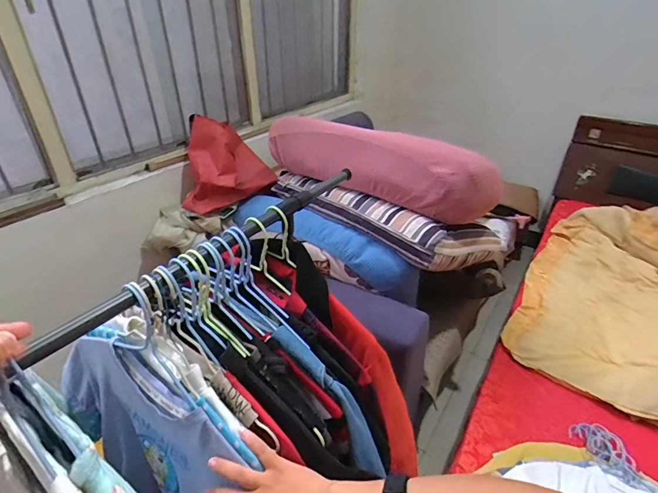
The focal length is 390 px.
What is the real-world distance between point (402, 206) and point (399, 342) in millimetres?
392

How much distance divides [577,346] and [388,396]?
1026 millimetres

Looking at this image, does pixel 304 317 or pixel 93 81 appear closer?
pixel 304 317

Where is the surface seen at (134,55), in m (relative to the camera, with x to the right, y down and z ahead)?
(-0.679, -0.669, 1.358)

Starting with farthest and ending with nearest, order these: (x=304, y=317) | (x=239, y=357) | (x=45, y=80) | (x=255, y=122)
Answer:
(x=255, y=122) > (x=45, y=80) > (x=304, y=317) > (x=239, y=357)

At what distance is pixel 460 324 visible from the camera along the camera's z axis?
5.146 feet

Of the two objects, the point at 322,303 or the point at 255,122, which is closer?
the point at 322,303

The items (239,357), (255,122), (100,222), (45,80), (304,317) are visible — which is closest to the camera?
(239,357)

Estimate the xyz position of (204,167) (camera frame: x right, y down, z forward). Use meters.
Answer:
(-0.428, -0.271, 1.335)

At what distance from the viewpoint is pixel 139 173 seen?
141.8 cm

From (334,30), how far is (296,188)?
54.05 inches

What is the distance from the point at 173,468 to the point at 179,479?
17mm

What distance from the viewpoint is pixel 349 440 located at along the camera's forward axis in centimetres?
54.8

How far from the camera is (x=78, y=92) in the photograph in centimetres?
123.8

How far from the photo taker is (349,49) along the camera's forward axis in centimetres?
241.2

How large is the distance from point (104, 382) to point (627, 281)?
1.98m

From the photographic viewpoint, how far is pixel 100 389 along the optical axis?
61.7cm

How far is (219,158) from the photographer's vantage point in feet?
4.47

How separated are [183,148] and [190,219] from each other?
0.35 meters

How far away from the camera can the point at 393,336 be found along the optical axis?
3.561ft

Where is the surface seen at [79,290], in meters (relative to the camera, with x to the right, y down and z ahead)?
(-0.813, 0.144, 1.267)

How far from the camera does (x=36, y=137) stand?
3.754 ft

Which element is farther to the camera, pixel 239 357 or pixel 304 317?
pixel 304 317
